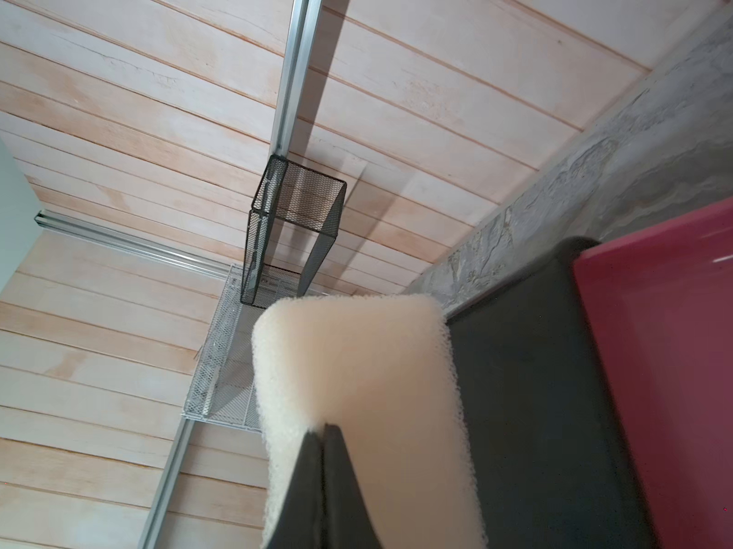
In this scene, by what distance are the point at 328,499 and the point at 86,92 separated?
70.2cm

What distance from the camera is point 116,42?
40.0 cm

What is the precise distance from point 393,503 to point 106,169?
79.9 cm

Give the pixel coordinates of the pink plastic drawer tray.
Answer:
(687, 356)

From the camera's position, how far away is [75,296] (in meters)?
0.671

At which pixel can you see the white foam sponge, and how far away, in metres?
[355,380], 0.099 metres

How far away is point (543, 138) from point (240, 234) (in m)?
0.614

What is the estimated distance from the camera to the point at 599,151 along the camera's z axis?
1.337 ft

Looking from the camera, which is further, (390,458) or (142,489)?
(142,489)

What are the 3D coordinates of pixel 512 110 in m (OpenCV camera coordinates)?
(0.198, -0.212, 0.455)

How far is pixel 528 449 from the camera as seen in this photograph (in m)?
0.174

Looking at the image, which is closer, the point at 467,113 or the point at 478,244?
the point at 467,113

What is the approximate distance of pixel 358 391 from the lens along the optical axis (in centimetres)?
9.8

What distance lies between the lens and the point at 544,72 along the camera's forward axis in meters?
0.412

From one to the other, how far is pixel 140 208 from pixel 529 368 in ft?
2.693

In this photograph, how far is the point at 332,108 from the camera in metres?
0.466

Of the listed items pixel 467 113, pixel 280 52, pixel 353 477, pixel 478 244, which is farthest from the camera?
pixel 478 244

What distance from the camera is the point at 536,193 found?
0.484 m

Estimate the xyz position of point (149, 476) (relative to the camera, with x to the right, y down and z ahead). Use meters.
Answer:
(-0.458, 0.398, 0.591)
